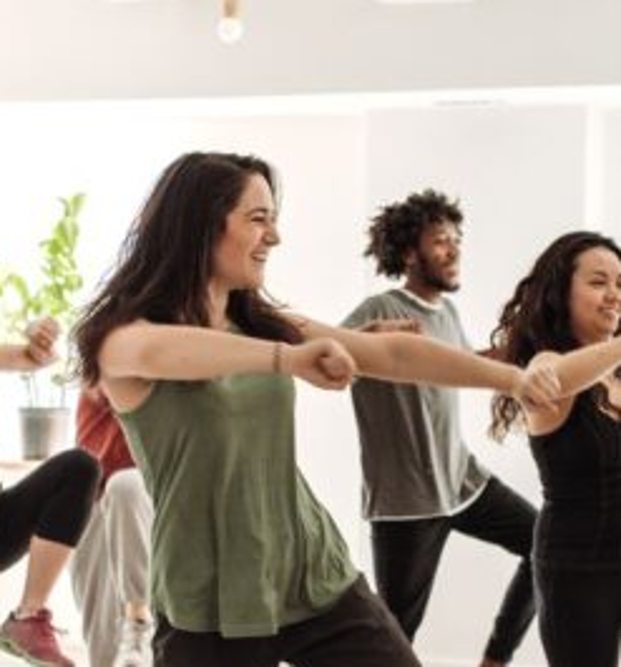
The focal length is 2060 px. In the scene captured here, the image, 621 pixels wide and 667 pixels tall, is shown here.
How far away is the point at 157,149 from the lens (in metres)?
8.23

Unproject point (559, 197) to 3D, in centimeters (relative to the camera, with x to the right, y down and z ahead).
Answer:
(86, -47, 719)

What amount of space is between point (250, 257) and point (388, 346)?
31 cm

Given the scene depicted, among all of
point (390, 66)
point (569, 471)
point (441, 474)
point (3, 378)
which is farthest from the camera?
point (3, 378)

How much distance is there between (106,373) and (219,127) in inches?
195

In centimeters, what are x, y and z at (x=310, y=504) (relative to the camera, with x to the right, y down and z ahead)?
(0, 27, 326)

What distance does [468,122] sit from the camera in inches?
286

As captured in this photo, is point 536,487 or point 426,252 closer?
point 426,252

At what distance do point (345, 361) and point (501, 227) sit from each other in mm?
4447

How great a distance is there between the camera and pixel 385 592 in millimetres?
5286

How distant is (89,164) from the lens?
27.6 feet

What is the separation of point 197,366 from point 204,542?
313 millimetres

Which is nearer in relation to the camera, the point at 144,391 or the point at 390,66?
the point at 144,391

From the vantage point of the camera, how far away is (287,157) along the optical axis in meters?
7.94

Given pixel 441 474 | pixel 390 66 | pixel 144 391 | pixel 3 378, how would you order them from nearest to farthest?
1. pixel 144 391
2. pixel 441 474
3. pixel 390 66
4. pixel 3 378

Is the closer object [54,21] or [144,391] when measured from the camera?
[144,391]

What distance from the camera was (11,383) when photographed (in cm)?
868

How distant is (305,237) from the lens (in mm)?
7896

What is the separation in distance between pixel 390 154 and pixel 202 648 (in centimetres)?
436

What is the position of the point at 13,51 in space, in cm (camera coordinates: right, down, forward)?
(-109, -103, 767)

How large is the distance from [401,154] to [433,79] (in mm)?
428

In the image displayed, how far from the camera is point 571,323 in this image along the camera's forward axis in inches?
161

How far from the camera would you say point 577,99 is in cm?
705
